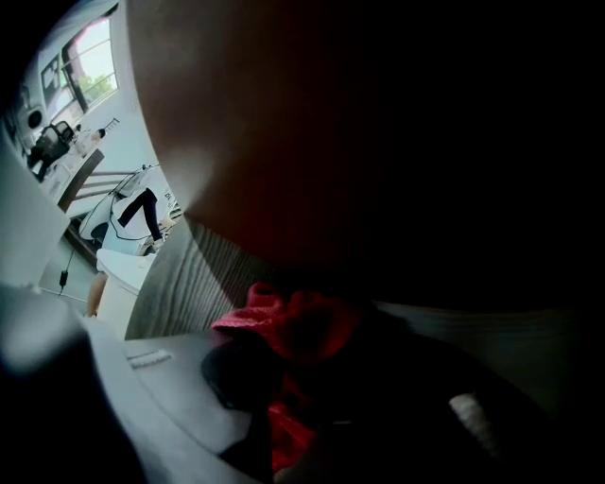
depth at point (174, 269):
0.072 m
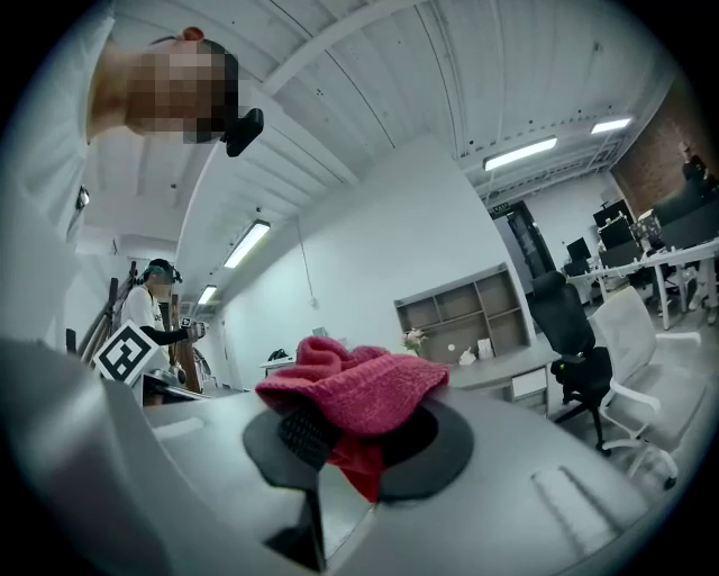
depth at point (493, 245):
1.100 m
